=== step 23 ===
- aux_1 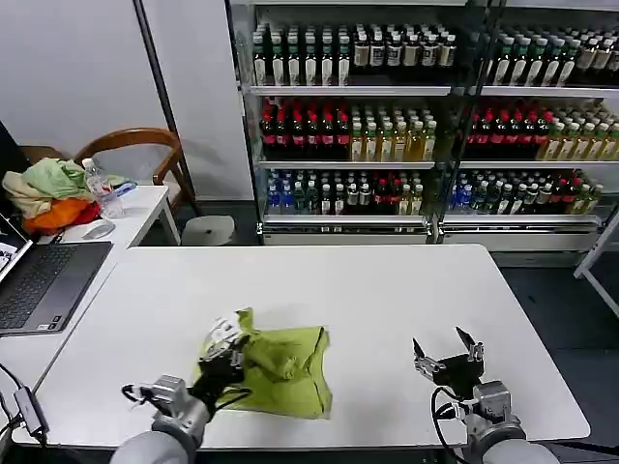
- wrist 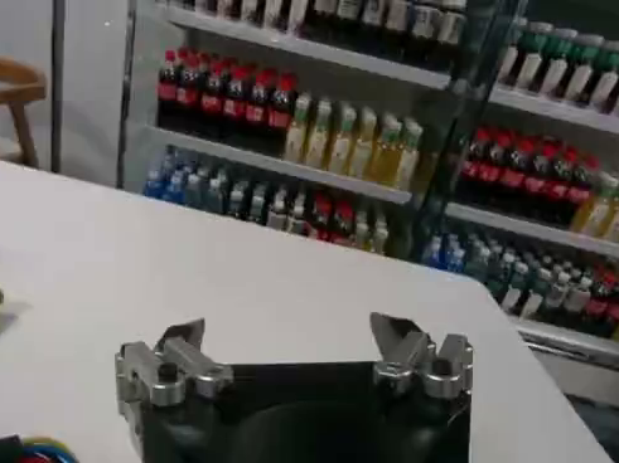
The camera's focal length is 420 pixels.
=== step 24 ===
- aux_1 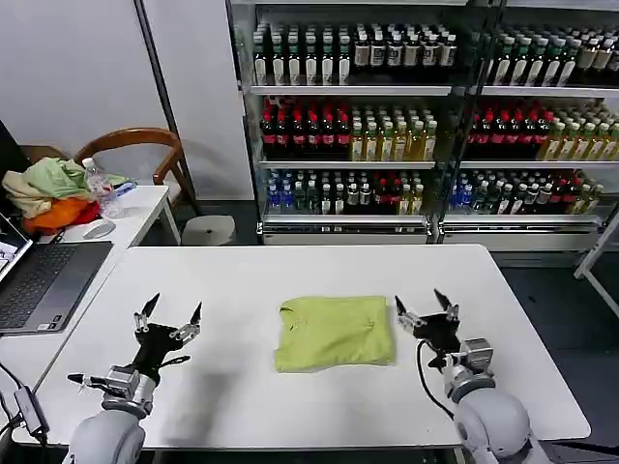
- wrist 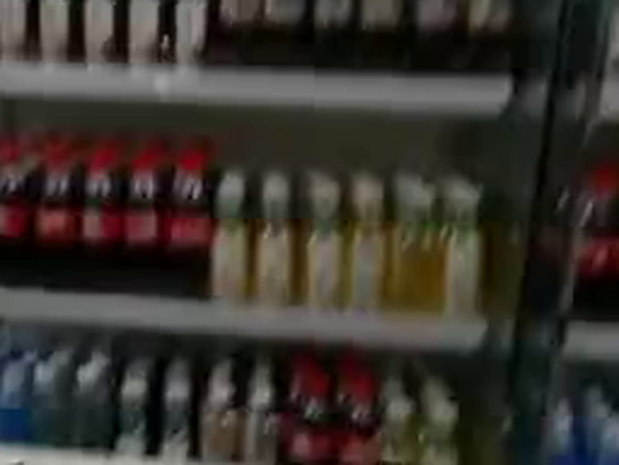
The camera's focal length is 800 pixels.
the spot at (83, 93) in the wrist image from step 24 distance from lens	1.23 meters.
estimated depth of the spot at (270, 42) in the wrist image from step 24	1.28 meters.
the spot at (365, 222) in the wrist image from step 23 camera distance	1.46 meters.
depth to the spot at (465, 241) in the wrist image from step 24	1.29 meters.
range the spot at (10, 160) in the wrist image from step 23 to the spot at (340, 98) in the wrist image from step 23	1.25 meters.
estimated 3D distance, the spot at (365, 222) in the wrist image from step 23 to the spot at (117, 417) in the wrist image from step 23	1.24 meters.
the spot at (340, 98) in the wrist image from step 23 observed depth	1.61 meters.
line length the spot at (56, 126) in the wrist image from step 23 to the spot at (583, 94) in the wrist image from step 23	2.10 meters.
